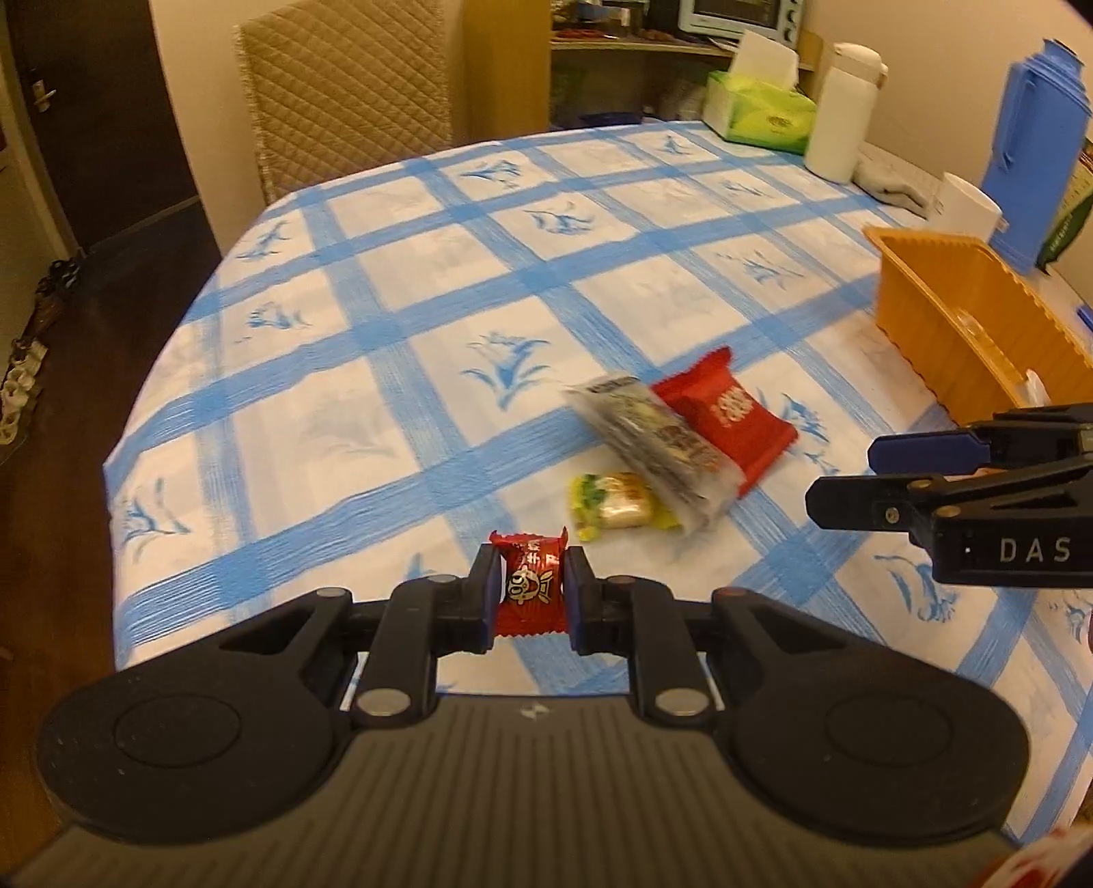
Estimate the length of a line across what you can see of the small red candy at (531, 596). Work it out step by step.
Physical size ≈ 3.0 cm
Opposite edges: (528, 533), (534, 634)
Apparent size = sqrt((534 - 528)^2 + (634 - 533)^2) = 101 px
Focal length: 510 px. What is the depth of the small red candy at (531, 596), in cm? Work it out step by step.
Depth = focal length * physical size / apparent size = 510 * 3.0 / 101 = 15.1 cm
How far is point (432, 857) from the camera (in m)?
0.035
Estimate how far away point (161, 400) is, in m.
0.264
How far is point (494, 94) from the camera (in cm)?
101.2
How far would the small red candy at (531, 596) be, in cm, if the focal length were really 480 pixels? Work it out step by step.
Depth = focal length * physical size / apparent size = 480 * 3.0 / 101 = 14.3 cm
